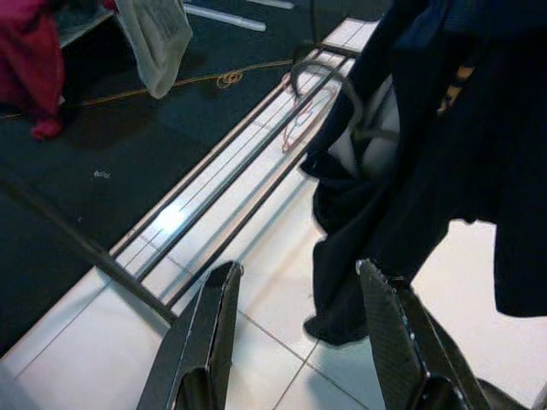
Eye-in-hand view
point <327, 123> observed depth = 13 inches
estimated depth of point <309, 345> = 32 inches
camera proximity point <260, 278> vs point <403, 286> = point <403, 286>
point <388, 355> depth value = 3 inches
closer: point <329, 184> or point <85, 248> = point <329, 184>
